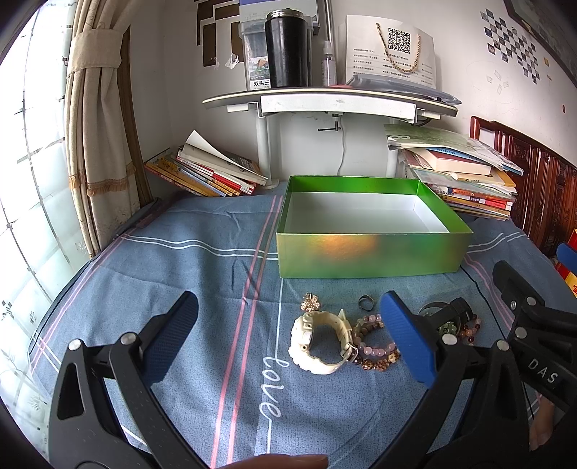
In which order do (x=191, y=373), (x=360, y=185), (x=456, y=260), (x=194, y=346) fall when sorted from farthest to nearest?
1. (x=360, y=185)
2. (x=456, y=260)
3. (x=194, y=346)
4. (x=191, y=373)

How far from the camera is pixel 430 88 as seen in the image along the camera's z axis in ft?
0.985

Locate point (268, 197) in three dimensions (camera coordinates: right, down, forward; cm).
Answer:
(-4.4, -7.0, 48.9)

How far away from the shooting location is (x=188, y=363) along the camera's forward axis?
0.601ft

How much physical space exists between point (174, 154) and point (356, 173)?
51.9cm

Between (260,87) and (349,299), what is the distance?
1.396ft

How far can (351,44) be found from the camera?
1.158 ft

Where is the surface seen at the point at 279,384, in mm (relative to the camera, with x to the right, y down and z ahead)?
(-8, 143, 169)

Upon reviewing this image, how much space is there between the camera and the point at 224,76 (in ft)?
1.633

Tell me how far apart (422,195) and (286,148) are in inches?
15.47

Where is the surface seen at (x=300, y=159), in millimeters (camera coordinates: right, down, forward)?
(36, -203, 624)

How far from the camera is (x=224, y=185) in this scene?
0.509 meters

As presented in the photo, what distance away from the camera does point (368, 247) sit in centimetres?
25.2

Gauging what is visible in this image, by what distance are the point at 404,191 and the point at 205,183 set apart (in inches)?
17.91

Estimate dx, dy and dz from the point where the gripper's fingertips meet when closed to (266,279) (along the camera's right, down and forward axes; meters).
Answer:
(-0.030, 0.033, 0.164)

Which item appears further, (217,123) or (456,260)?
(217,123)

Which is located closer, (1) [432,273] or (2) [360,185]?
(1) [432,273]

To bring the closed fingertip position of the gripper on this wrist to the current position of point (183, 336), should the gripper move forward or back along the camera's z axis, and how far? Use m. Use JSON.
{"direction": "back", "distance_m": 0.044}

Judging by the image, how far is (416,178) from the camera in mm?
409

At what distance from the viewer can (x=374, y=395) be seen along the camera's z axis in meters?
0.149

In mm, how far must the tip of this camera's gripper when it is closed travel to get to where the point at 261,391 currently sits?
120

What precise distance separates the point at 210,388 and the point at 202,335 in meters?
0.067

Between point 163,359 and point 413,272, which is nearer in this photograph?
point 163,359

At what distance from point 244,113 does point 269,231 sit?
0.376 metres

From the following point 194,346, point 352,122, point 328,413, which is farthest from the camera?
point 352,122

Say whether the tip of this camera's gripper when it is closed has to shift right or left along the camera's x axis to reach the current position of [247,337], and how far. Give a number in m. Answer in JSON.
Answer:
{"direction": "left", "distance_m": 0.044}

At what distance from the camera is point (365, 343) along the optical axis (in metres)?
0.190
